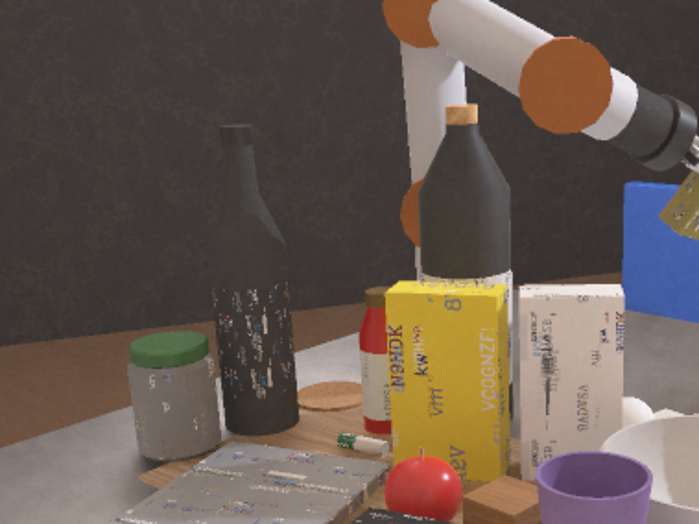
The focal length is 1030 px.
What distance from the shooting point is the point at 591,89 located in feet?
3.326

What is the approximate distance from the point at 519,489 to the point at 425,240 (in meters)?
0.300

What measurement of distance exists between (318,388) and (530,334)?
1.152 feet

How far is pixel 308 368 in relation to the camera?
48.24 inches

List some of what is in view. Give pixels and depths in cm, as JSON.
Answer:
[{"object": "coaster", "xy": [331, 395], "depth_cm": 111.5}]

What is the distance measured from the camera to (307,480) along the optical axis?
88.5 cm

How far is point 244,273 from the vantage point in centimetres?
98.9

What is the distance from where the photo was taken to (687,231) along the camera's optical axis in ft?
3.887

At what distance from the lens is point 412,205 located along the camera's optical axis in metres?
1.199

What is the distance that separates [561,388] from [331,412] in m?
0.299

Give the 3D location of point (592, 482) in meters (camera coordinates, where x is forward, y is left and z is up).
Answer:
(0.694, -0.167, -0.151)

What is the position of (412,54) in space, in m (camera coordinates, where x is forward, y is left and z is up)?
(1.181, -0.071, 0.233)

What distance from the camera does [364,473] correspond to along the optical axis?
2.927ft

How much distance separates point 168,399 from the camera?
95.6 centimetres
